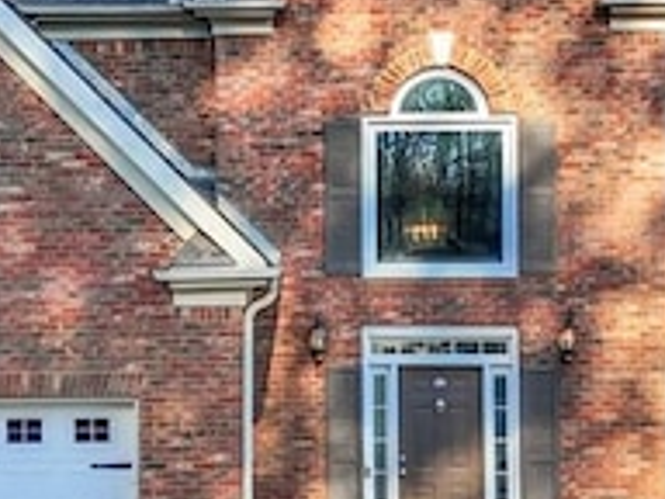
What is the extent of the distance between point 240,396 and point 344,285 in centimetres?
295

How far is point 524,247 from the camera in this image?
1297cm

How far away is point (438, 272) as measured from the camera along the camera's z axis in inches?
513

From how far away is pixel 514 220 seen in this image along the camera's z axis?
1301cm

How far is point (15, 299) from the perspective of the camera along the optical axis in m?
10.2

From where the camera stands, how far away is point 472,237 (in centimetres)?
1311

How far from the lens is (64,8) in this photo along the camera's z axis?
12.9 m

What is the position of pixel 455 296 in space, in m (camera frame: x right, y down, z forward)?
(1.19, 0.45, 13.03)

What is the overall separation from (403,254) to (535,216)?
133 cm

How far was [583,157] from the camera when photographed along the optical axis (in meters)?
13.0

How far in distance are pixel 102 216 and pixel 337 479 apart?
4.10m

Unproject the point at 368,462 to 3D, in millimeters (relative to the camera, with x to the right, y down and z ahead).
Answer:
(337, 2068, 12945)

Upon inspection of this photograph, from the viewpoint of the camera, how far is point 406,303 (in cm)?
1303

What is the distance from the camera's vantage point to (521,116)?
12931 millimetres

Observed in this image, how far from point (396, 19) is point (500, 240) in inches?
94.6

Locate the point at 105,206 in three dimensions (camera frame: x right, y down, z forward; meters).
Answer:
(-1.79, -0.34, 10.22)

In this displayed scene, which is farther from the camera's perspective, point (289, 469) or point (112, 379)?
point (289, 469)

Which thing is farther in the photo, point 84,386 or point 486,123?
point 486,123

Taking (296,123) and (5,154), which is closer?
(5,154)

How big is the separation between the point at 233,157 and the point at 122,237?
290 cm

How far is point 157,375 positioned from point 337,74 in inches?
160
